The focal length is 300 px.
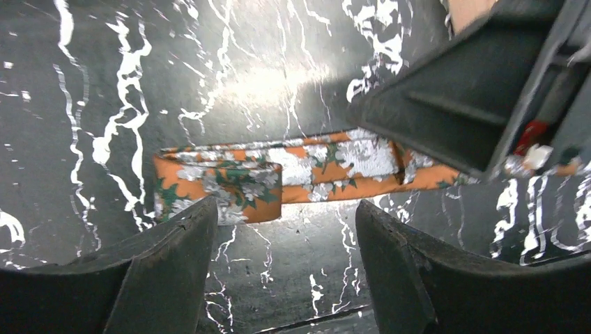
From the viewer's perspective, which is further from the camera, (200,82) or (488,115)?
(200,82)

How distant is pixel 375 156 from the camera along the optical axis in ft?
0.86

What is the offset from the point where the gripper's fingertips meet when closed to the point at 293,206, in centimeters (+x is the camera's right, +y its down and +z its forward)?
(0.6, 1.5, 12.0)

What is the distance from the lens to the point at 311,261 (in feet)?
0.92

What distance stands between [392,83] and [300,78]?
12.5 centimetres

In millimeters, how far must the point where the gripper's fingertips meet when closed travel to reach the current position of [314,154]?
110

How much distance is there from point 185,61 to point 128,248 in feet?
0.64

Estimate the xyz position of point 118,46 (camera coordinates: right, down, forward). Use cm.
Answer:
(-13.2, -9.5, 23.0)

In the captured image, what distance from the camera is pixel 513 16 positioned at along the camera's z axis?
0.11m

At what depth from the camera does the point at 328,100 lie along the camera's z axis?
265 mm

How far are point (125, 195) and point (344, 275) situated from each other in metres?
0.21

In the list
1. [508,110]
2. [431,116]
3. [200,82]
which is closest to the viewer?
[508,110]

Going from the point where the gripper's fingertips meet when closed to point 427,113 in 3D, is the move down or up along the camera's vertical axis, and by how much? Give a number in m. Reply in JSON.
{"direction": "up", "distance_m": 0.044}

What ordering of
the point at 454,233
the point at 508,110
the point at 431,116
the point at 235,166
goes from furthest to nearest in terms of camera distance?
the point at 454,233, the point at 235,166, the point at 431,116, the point at 508,110

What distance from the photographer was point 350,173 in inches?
10.24

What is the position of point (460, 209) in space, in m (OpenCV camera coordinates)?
(0.173, 0.040, 0.303)

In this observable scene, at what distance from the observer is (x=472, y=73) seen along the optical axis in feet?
0.41

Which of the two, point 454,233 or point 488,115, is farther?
point 454,233

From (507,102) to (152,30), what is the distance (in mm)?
239

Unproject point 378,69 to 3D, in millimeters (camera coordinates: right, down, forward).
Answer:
(79, -90, 271)

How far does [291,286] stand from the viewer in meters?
0.28

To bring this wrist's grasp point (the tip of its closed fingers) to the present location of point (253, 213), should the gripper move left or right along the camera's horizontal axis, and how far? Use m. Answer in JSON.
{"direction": "left", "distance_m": 0.024}

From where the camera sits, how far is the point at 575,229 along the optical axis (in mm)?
334

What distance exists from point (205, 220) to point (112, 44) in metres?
0.18

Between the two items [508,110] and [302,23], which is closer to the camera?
[508,110]

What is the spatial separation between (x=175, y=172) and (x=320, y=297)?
0.588ft

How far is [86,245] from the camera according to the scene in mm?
241
